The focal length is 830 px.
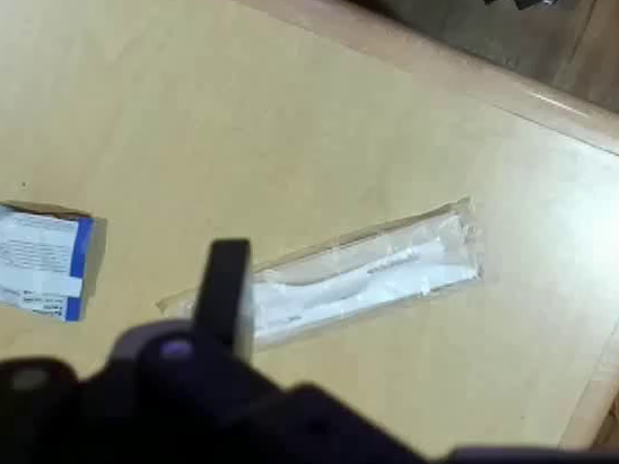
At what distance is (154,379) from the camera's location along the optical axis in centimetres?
11.1

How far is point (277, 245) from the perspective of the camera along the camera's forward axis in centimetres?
53.3

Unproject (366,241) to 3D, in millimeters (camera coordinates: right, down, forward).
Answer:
(36, 5, 526)

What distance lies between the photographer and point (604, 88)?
51.30 inches

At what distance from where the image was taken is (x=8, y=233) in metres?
0.523

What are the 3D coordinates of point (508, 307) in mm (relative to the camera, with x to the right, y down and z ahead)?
(128, 48, 531)

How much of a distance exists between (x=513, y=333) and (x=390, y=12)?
2.827 feet

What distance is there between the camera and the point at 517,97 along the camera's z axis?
0.502 meters

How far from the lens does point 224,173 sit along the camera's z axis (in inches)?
20.66

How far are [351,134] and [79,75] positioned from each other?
0.174m

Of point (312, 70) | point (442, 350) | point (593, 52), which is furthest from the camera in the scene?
point (593, 52)

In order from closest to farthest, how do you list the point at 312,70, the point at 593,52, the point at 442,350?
1. the point at 312,70
2. the point at 442,350
3. the point at 593,52

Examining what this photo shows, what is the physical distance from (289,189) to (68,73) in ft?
0.511

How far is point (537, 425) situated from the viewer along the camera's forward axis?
547mm

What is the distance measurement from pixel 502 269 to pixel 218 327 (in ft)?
1.386

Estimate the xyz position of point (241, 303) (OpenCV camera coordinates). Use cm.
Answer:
(-1.1, 1.1, 13.4)

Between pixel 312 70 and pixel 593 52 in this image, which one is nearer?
pixel 312 70

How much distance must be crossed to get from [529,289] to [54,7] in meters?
0.345

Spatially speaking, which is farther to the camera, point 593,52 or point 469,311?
point 593,52

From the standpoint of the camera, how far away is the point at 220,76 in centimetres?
51.1

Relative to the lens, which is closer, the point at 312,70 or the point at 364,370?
the point at 312,70

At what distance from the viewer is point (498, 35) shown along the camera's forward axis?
129.3 centimetres

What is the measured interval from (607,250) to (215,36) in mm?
278
